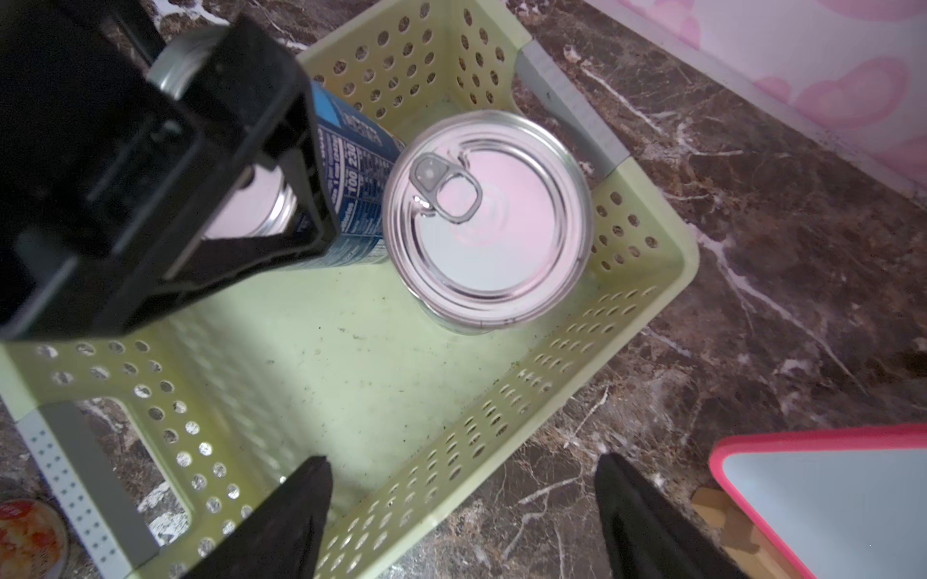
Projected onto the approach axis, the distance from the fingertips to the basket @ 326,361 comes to 12.1 centimetres.
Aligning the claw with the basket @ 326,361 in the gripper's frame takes 9.5 centimetres to the left and 5.7 centimetres down.
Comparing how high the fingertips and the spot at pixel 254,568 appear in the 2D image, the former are higher.
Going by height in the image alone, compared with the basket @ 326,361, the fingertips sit lower.
